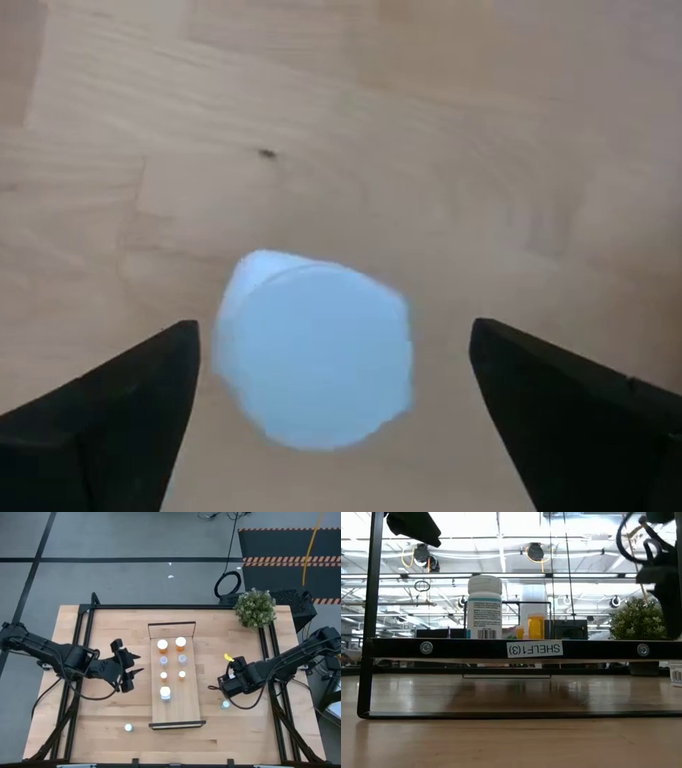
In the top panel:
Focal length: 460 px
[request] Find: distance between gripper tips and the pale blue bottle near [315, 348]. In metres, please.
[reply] It measures 0.011 metres.
